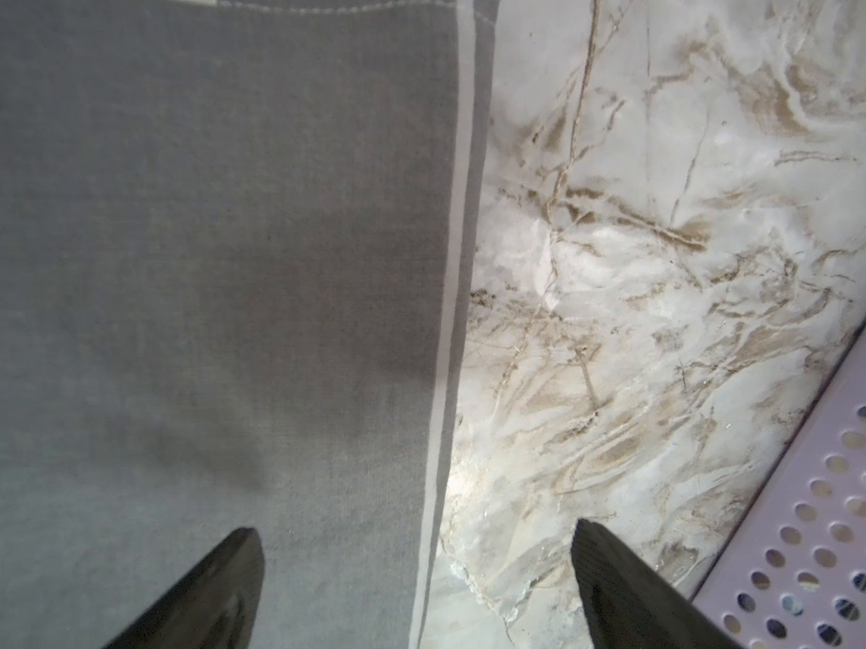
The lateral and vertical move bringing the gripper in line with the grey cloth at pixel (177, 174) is 0.055 m left and 0.080 m up.
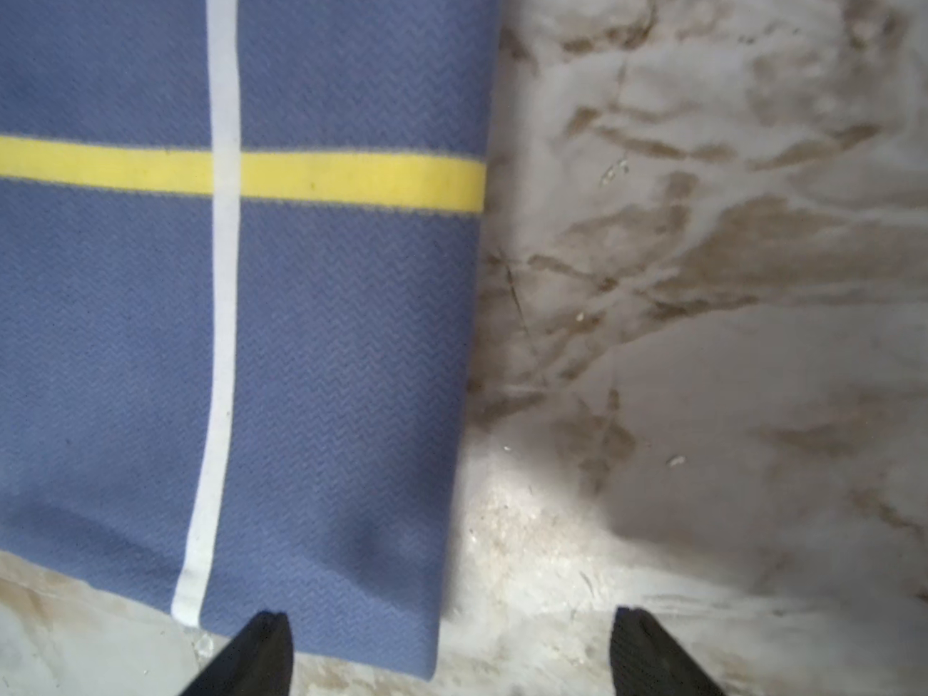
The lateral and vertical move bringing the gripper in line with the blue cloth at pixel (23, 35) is 0.096 m left and 0.101 m up.
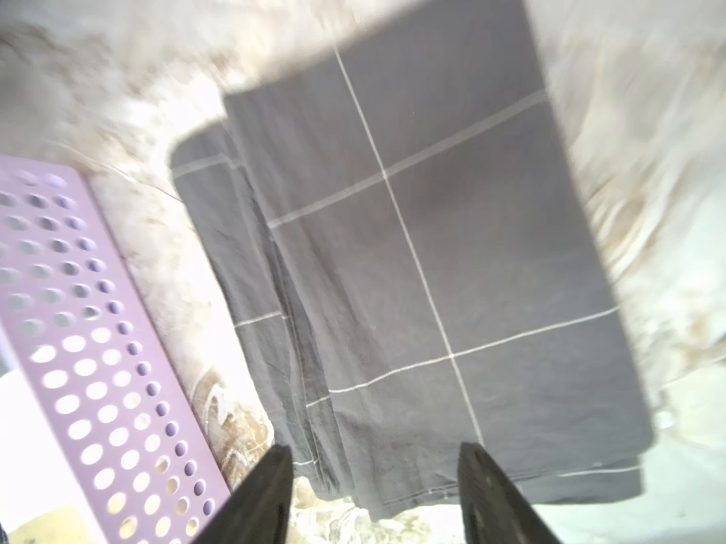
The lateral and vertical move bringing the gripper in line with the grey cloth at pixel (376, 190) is 0.002 m left and 0.051 m up.
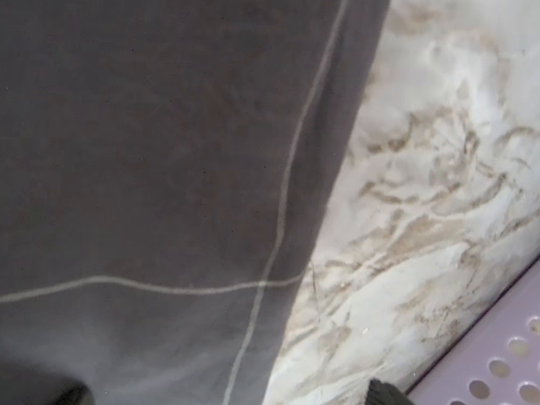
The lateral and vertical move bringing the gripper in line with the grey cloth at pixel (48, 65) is 0.031 m left and 0.078 m up.
